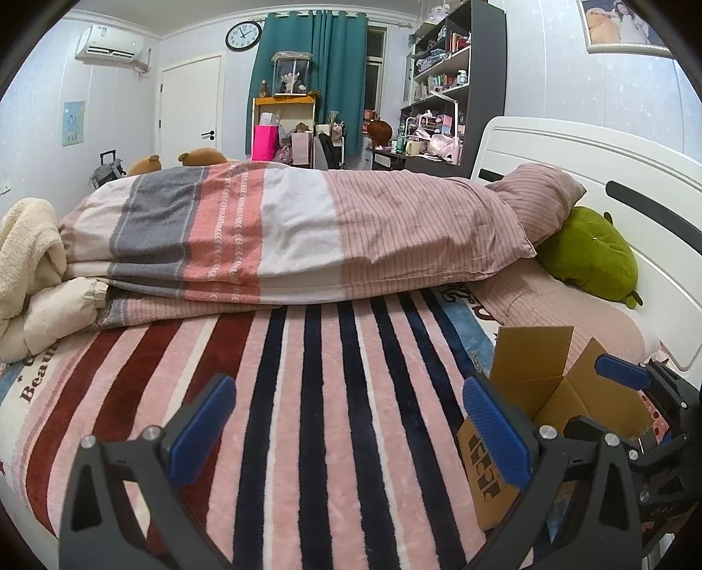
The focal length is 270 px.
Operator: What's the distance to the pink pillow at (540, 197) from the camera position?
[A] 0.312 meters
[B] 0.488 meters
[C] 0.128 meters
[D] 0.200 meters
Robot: [B]
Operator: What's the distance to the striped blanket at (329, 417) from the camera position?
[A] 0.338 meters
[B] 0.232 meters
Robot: [A]
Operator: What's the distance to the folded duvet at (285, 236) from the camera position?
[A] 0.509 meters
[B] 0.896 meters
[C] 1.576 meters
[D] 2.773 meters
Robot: [A]
